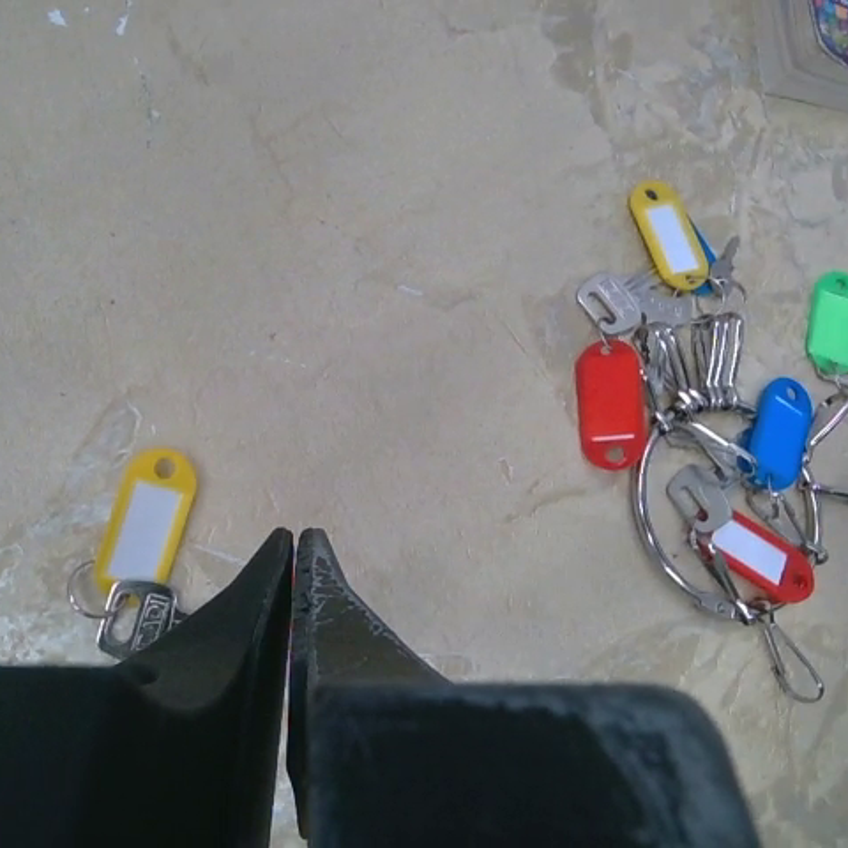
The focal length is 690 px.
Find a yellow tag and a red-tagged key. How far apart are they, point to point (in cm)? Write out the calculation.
Yellow tag: pixel (654, 202), depth ≈ 27.8 cm
Red-tagged key: pixel (606, 370), depth ≈ 25.3 cm
Difference across the image ≈ 7.7 cm
Depth difference = 27.8 - 25.3 = 2.5 cm
Distance = sqrt(difference across the image^2 + depth difference^2) = sqrt(7.7^2 + 2.5^2) = 8.1 cm
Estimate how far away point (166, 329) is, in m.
0.226
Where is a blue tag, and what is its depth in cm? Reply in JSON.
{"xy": [783, 419], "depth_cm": 26.6}
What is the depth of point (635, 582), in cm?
24.8
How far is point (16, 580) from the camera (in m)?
0.201
